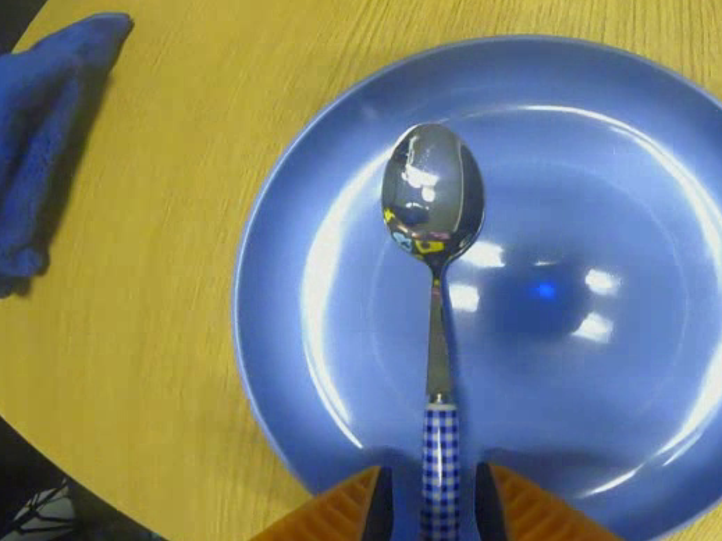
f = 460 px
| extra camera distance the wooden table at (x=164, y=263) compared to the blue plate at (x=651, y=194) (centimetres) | 7 |
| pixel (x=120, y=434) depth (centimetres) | 22 |
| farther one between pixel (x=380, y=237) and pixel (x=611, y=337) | pixel (x=380, y=237) |
